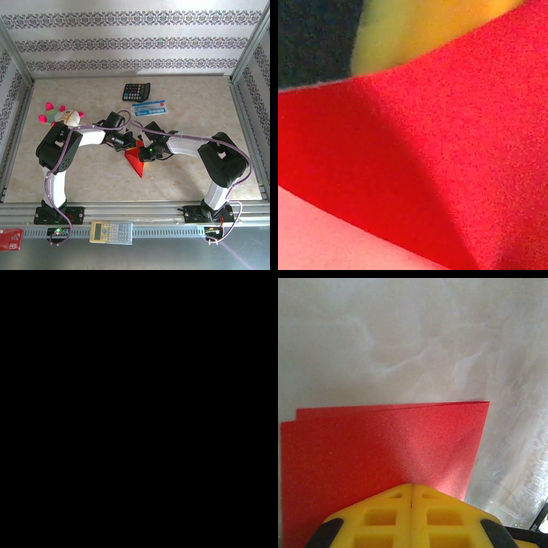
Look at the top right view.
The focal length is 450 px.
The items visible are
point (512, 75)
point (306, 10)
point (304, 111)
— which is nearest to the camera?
point (306, 10)

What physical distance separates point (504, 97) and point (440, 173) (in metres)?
0.02

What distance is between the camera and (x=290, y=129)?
0.386 feet

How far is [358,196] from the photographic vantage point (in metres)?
0.11

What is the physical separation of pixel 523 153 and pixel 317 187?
56 millimetres

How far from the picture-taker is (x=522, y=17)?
0.253 feet

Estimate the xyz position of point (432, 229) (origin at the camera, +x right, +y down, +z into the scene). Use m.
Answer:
(0.004, 0.020, 0.098)

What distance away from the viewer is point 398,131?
9.7 cm

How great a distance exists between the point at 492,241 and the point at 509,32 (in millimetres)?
42

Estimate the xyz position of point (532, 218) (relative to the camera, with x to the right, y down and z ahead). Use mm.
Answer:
(23, 16, 84)

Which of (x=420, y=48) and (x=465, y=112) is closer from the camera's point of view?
(x=420, y=48)

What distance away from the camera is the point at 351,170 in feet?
0.35

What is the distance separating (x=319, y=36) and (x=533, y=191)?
0.05 m

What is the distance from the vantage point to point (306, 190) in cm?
11.9

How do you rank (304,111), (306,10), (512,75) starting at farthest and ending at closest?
(304,111) → (512,75) → (306,10)

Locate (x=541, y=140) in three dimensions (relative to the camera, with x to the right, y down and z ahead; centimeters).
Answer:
(2.3, 0.1, 7.9)

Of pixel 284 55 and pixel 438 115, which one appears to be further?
pixel 438 115

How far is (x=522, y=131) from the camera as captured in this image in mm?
81

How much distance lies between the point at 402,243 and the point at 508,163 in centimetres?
3.4

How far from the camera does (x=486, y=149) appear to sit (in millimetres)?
86

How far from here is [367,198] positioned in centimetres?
10.7

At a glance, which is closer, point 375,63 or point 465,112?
point 375,63
